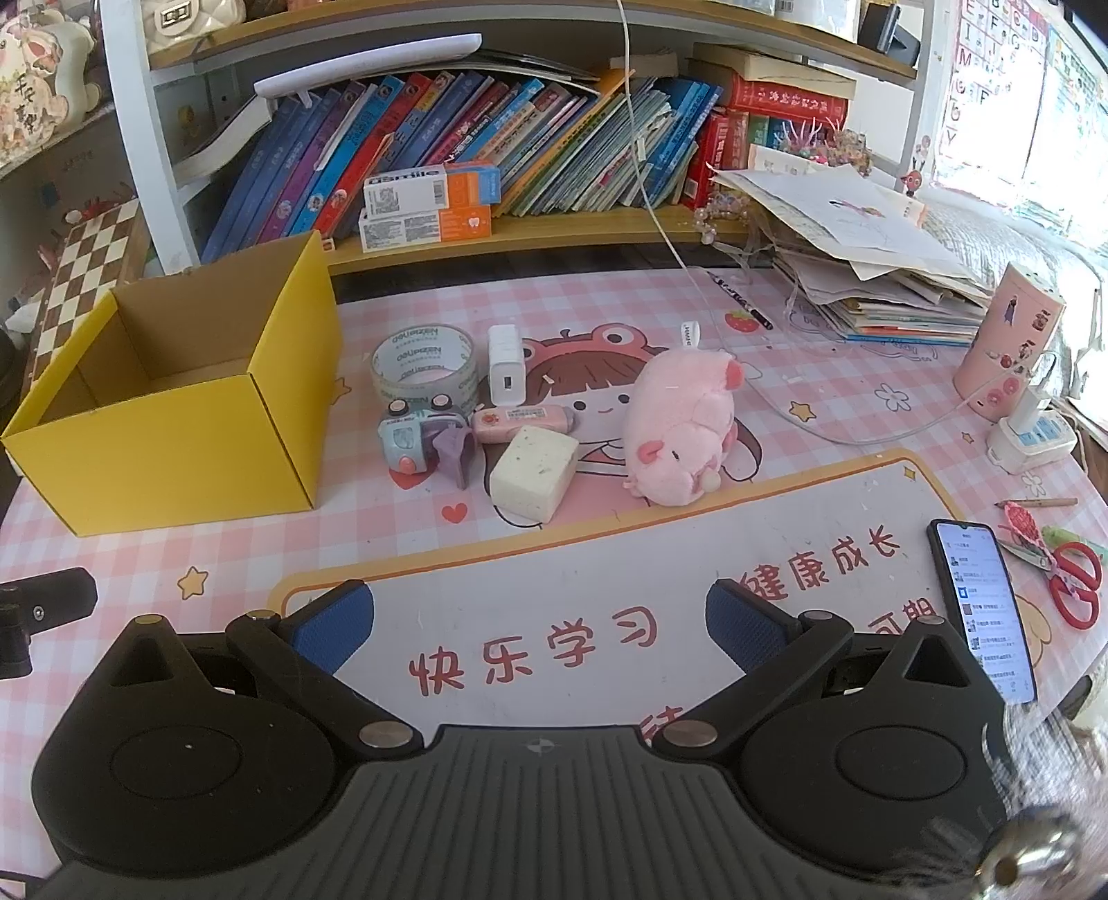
**Ignoring how they appear in the image, which is smaller: the pink plush toy or the white block at <528, 482>?**
white block

**To reach the tape roll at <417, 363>, which is stationary, would the cardboard box at <182, 404> move closer to the camera or farther from the camera?**
farther

**Which direction, right or left, gets the tape roll over to the pink plush toy?**
right

**Reply with right or left: which side of the white block at <528, 482> is the cardboard box at <182, 404> on in the image?**
left

